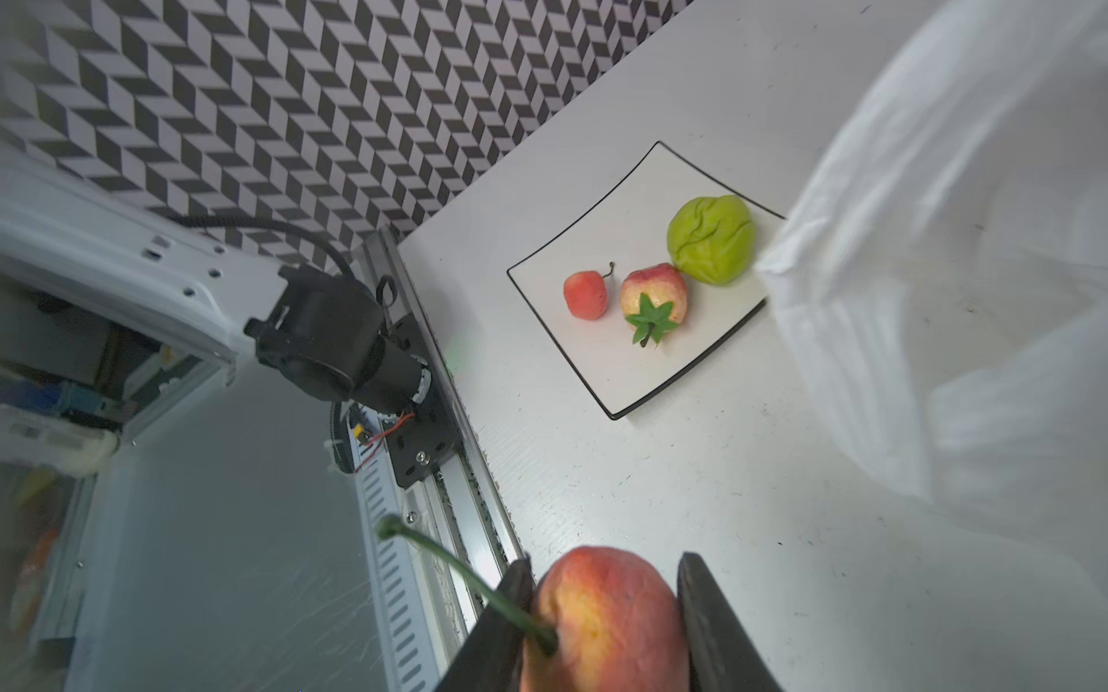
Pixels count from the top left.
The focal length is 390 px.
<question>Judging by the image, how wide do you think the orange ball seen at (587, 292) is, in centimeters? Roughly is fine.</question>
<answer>4</answer>
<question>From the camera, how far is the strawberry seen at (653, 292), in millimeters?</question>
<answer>314</answer>
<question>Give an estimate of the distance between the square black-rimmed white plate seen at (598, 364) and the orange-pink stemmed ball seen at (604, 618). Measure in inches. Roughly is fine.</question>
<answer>11</answer>
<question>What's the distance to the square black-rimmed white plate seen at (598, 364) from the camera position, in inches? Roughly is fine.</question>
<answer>14</answer>
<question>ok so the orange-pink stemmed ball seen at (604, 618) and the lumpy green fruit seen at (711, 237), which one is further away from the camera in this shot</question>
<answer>lumpy green fruit</answer>
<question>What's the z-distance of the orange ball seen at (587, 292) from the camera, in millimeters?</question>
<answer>350</answer>
